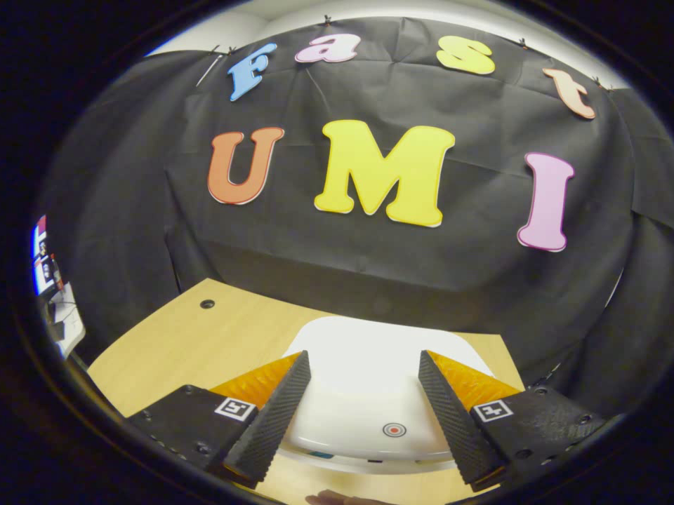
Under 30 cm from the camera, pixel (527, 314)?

No.

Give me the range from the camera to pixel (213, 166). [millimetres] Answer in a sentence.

The distance from the camera to pixel (213, 166) is 685 mm.

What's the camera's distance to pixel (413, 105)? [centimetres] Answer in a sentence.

The distance from the camera to pixel (413, 105) is 45.7 cm.

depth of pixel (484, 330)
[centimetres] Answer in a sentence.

The distance between the lens and pixel (484, 330) is 57.9 cm.

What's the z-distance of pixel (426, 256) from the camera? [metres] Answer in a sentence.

The depth of pixel (426, 256) is 0.577 m.

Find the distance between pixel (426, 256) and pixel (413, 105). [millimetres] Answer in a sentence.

The actual distance between pixel (426, 256) and pixel (413, 105) is close to 490 mm.

